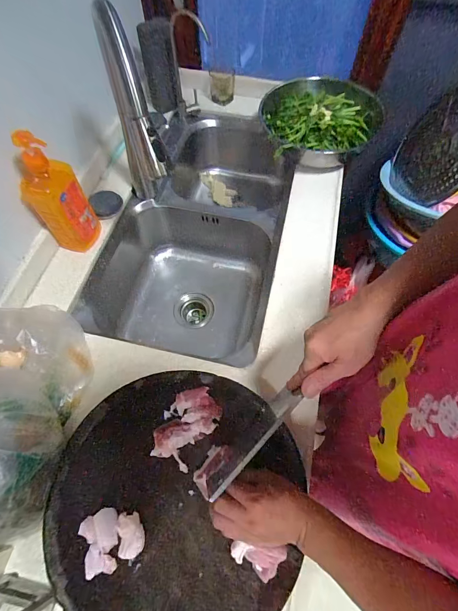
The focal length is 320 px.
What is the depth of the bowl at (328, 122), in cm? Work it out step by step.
Opposite edges: (258, 111), (383, 119)
Actual span ≈ 32.1 cm
Span in pixels = √((383 − 258)² + (119 − 111)²) = 125 px
Distance from the camera = focal length × actual span ÷ span in pixels = 320 × 32.1 ÷ 125 = 82.2 cm
